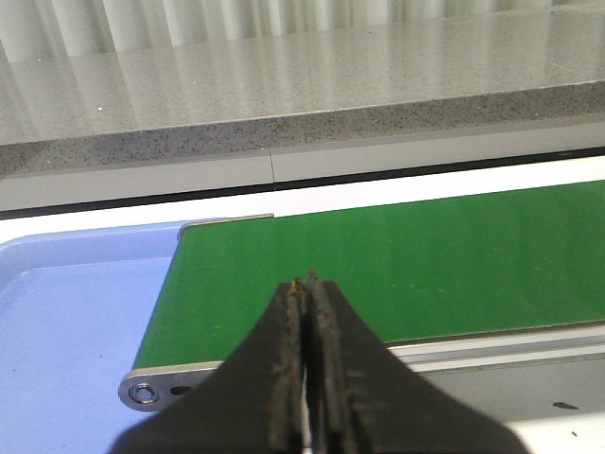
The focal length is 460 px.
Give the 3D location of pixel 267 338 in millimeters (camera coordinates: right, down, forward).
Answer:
(-7, 25, 88)

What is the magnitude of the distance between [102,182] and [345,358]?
1.789ft

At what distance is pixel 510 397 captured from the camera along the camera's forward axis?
28.5 cm

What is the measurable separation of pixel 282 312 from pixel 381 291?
19.3 cm

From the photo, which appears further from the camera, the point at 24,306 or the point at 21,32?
the point at 21,32

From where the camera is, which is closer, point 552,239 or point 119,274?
point 552,239

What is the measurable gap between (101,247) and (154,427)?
0.437 meters

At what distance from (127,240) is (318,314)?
15.82 inches

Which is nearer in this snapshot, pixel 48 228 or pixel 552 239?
pixel 552 239

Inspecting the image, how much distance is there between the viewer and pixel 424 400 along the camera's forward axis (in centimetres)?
6.8

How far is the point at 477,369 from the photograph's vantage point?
251 mm

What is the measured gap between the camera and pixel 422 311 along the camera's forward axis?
0.264 m

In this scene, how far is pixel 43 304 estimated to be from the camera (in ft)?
1.366

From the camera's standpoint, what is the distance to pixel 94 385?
12.95 inches

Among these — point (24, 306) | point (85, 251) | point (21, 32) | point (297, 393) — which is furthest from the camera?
point (21, 32)

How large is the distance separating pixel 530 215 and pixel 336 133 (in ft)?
0.844

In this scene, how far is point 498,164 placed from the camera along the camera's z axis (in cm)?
57.4

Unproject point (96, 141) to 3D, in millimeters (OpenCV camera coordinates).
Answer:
(-236, -74, 534)

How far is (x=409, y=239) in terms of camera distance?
1.078 feet

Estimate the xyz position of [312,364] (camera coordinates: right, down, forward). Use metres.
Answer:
(0.002, 0.035, 0.103)

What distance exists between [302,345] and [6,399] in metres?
0.320

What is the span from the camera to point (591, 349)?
25.0cm

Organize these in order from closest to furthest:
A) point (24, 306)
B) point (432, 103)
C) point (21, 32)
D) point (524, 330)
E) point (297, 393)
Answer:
point (297, 393), point (524, 330), point (24, 306), point (432, 103), point (21, 32)
